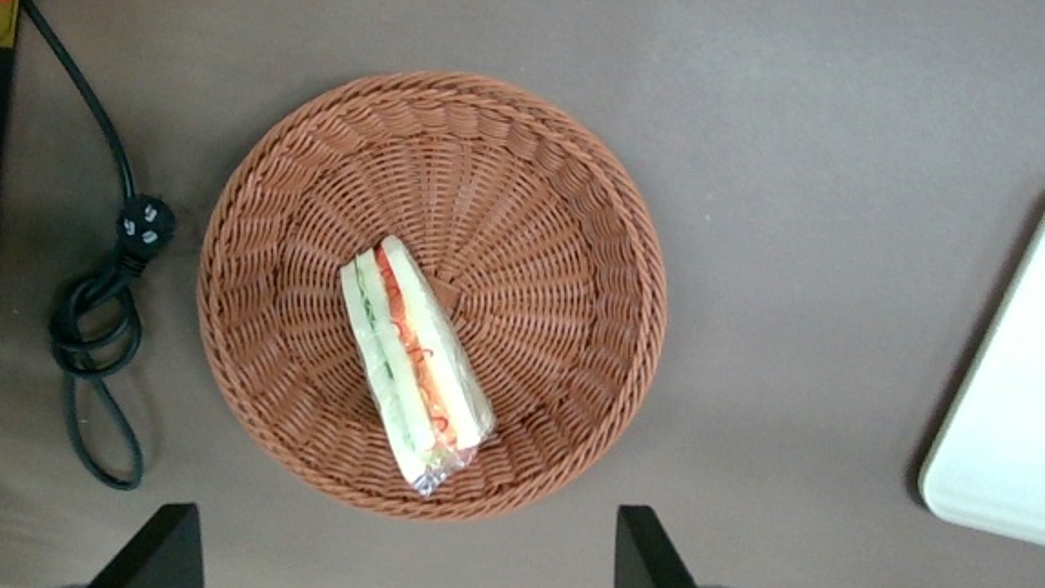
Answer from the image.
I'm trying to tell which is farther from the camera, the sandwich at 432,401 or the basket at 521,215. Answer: basket
